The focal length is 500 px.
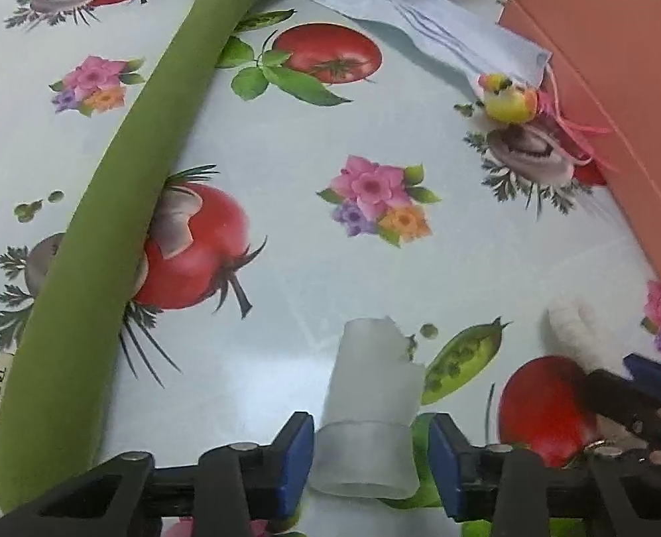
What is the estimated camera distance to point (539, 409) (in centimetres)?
19.1

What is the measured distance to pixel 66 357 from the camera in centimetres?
15.1

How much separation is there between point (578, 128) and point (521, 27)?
10.4 cm

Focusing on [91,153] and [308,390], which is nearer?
[308,390]

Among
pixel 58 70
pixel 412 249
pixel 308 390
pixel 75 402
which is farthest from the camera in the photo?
pixel 58 70

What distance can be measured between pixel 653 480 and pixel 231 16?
0.312m

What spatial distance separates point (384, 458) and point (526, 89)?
22.5cm

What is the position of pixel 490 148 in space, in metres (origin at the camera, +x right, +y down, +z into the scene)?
(0.092, -0.071, 0.275)

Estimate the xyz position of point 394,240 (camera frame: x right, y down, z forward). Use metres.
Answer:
(0.029, -0.013, 0.227)

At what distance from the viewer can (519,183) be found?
0.264m

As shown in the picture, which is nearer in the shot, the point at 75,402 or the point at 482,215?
the point at 75,402

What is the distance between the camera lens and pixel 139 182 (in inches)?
7.80

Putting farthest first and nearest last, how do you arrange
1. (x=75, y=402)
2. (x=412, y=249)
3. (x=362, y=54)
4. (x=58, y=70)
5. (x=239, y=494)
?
(x=362, y=54)
(x=58, y=70)
(x=412, y=249)
(x=75, y=402)
(x=239, y=494)

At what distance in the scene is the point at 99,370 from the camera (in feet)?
0.524

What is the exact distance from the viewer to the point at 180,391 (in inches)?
6.90

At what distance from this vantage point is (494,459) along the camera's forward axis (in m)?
0.100

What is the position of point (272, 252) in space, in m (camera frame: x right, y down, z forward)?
(-0.025, -0.007, 0.213)

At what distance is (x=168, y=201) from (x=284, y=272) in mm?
66

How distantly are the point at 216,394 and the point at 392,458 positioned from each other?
2.75 inches

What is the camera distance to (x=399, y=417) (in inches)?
6.09

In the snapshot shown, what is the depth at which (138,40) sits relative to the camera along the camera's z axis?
0.283m

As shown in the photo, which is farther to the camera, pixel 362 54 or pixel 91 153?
pixel 362 54

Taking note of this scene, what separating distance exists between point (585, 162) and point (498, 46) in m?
0.120
